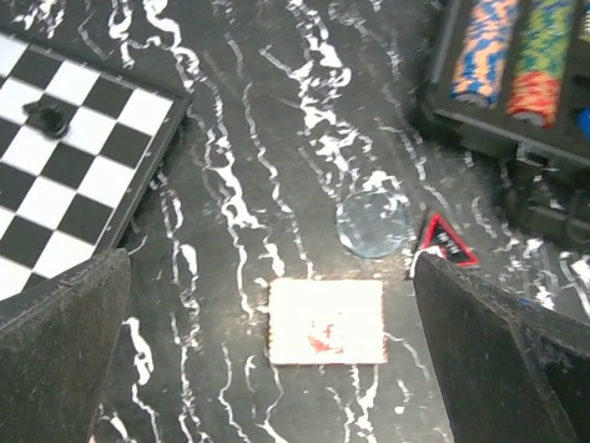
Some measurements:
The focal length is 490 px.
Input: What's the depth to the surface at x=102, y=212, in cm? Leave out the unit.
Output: 39
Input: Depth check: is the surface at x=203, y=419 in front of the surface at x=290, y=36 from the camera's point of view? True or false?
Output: true
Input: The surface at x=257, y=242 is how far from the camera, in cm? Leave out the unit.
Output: 42
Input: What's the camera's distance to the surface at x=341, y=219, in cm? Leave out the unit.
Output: 43
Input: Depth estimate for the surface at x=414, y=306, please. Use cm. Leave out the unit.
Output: 42
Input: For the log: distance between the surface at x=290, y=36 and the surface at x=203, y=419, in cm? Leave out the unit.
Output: 36
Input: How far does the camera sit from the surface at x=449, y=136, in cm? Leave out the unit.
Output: 45
